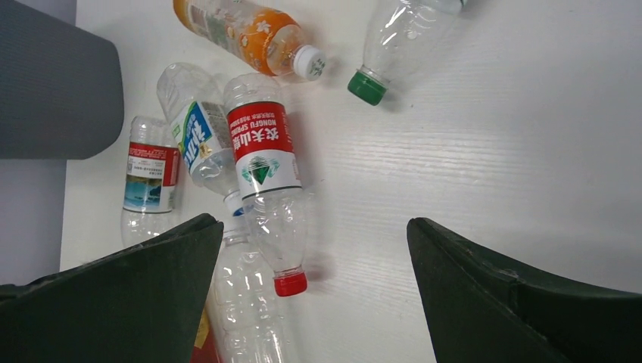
[request] Reading the image from its right edge, does the orange bottle seen at (253,29) come later than the green cap seen at (369,90)?
[reply] Yes.
[request] If a sheet slid horizontally across the camera's lens and covered the orange bottle seen at (253,29) before the green cap seen at (369,90), which side did it come in from, left or right?
[reply] Left.
[request] Would the orange bottle seen at (253,29) have a smaller row number than the green cap seen at (369,90) in an image array where row 0 is the top?
[reply] Yes.
